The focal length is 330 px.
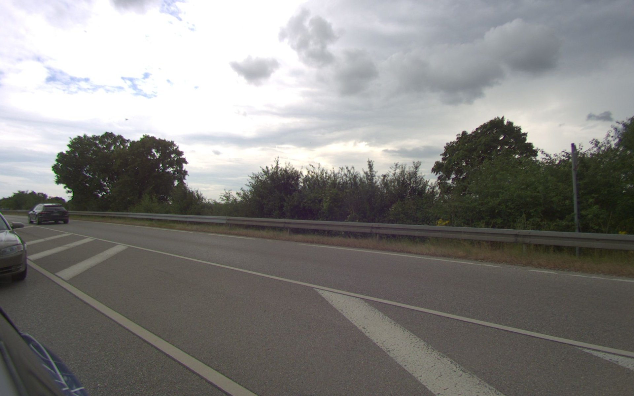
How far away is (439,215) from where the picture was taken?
10.5 metres

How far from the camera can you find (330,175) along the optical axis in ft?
50.2

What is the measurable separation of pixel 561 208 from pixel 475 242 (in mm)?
2482

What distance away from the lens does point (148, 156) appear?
3411cm

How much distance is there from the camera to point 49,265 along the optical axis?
7.87 m

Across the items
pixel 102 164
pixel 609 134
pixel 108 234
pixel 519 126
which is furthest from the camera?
pixel 102 164

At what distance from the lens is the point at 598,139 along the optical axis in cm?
933

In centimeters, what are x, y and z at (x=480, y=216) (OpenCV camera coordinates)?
(513, 59, 1005)

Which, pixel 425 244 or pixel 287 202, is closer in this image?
pixel 425 244

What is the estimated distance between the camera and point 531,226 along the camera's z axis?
890cm

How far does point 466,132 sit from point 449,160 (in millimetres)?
2942

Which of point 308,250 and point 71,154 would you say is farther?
point 71,154

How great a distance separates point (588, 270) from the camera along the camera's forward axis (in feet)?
21.4

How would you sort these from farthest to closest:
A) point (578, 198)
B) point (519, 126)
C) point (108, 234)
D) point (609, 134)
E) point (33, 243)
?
1. point (519, 126)
2. point (108, 234)
3. point (33, 243)
4. point (609, 134)
5. point (578, 198)

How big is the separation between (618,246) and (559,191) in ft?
7.25

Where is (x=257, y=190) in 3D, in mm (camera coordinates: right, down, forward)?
(-2890, -343, 17417)

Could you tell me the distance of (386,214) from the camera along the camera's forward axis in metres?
12.7

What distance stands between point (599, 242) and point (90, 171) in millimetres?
42722

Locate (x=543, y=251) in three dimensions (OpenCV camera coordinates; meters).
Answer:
(5.70, 1.32, 8.12)

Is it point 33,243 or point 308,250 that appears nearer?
point 308,250

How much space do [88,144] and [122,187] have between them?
11626 millimetres

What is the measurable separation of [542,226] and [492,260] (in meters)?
2.13

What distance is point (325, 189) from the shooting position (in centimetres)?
1420
